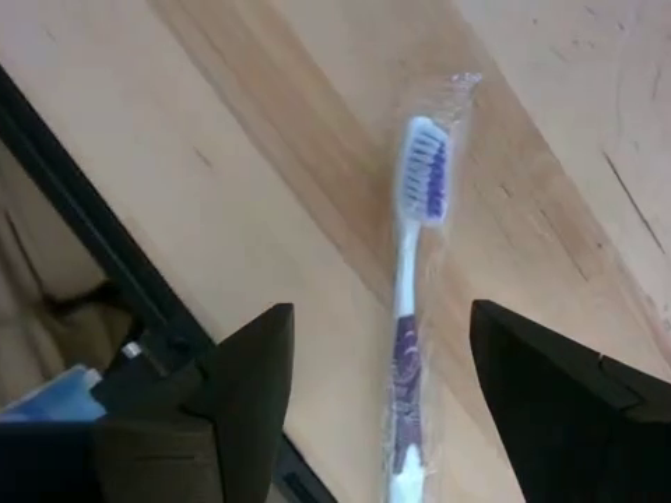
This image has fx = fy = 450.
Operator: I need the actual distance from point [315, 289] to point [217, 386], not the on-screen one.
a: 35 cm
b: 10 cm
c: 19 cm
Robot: b
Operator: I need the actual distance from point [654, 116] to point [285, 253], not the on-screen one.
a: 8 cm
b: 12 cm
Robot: b
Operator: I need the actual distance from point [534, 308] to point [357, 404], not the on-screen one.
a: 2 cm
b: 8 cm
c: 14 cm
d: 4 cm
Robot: b
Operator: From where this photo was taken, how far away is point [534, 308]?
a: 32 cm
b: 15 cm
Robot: b
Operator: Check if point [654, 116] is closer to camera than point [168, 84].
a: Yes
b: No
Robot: a
